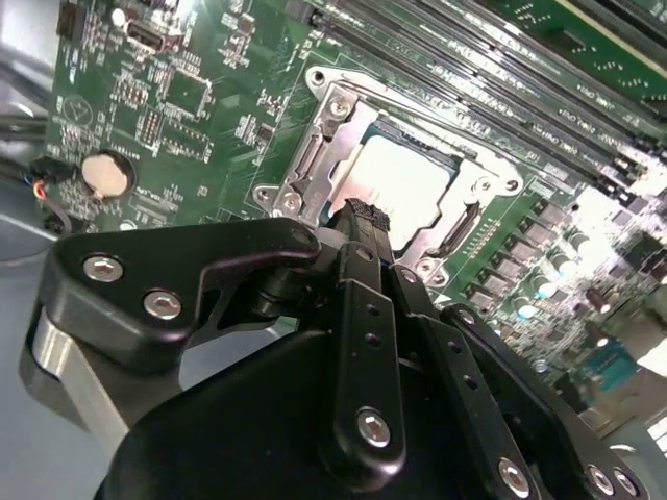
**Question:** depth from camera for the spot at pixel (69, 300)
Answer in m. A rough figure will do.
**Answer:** 0.06 metres.

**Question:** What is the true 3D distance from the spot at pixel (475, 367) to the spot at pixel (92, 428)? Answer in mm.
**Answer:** 75 millimetres.

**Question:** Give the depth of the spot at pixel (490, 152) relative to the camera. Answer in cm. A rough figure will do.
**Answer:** 17 centimetres.

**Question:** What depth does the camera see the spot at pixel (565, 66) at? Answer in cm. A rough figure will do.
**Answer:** 15 centimetres.

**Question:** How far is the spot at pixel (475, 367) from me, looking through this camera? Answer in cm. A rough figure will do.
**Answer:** 9 centimetres.

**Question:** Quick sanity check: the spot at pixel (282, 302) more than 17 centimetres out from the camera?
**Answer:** No.

